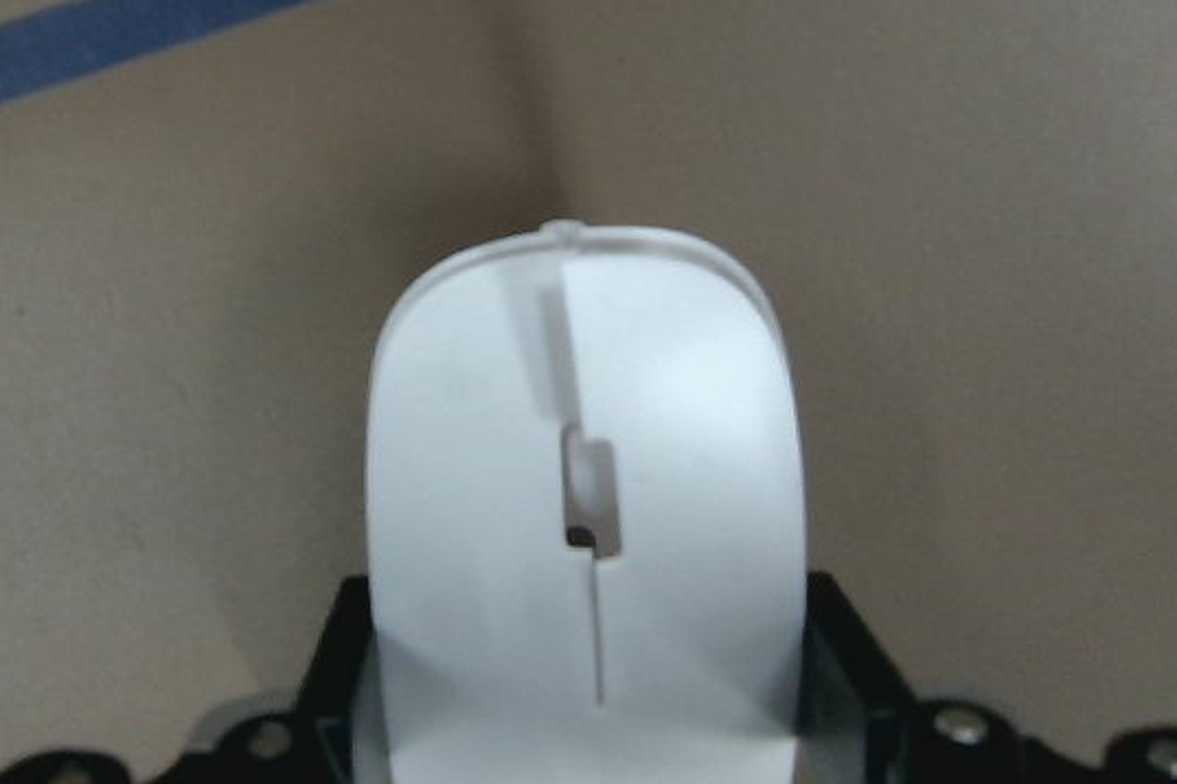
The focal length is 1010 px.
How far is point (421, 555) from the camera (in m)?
0.13
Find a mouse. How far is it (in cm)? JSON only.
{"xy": [588, 504], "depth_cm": 13.1}
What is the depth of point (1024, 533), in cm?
17.8
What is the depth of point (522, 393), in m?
0.13
